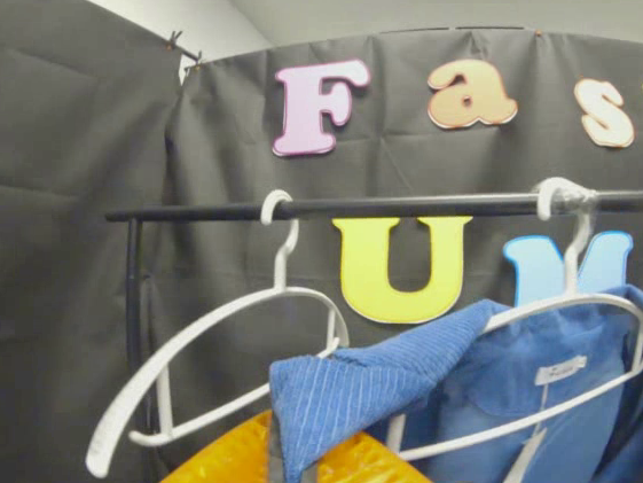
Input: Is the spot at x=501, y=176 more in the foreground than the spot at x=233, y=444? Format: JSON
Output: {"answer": false}
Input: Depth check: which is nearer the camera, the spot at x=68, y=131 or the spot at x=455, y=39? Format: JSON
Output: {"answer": "spot at x=68, y=131"}
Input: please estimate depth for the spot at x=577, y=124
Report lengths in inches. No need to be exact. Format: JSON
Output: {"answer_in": 30}
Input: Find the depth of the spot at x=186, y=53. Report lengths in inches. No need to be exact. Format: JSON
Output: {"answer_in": 47}
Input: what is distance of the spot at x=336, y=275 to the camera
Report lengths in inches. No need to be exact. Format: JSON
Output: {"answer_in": 34}
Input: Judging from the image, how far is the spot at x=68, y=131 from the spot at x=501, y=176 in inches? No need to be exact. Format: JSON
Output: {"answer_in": 45}
